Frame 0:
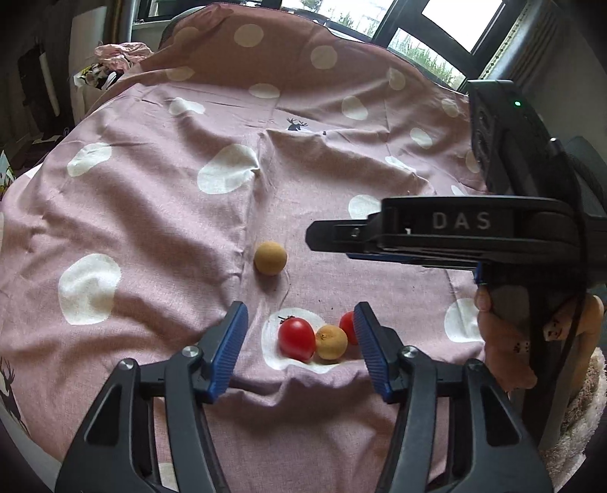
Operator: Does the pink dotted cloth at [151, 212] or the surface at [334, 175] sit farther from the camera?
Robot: surface at [334, 175]
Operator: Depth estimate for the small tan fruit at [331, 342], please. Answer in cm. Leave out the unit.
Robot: 15.5
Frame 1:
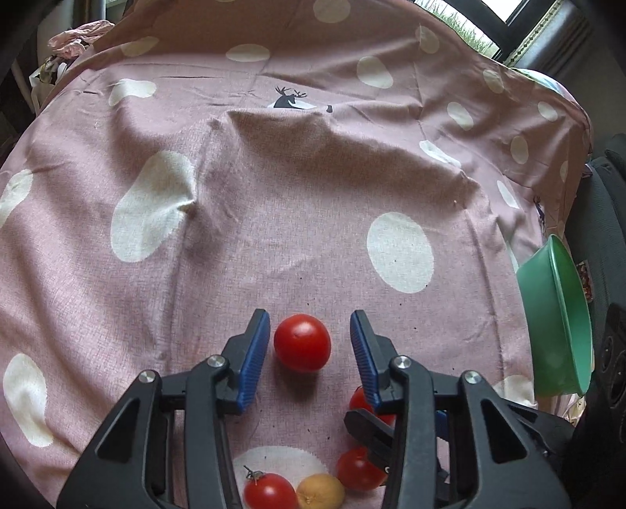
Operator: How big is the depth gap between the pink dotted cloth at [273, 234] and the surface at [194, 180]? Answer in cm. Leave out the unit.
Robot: 4.1
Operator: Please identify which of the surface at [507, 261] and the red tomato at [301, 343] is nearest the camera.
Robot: red tomato at [301, 343]
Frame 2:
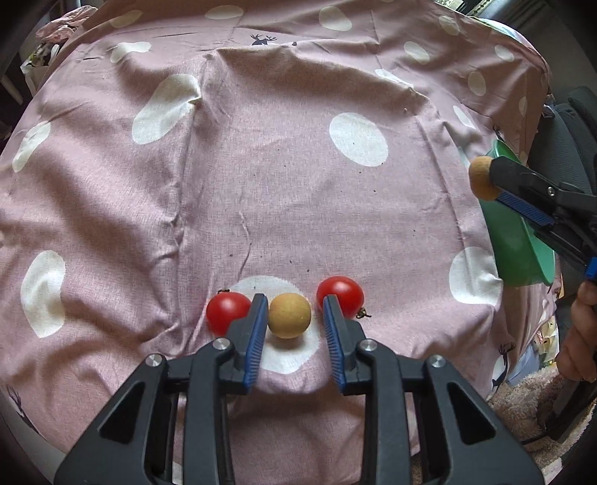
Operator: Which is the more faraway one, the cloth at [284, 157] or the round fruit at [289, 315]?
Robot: cloth
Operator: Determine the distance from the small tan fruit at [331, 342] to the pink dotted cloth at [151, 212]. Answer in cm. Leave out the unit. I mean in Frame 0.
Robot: 17.5
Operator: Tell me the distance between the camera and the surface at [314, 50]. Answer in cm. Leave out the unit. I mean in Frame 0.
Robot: 40.3
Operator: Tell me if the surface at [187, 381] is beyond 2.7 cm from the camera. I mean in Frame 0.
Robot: yes
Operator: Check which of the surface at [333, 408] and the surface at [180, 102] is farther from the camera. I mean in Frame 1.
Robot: surface at [180, 102]
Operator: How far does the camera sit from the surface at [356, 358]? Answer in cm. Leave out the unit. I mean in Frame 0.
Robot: 17.1
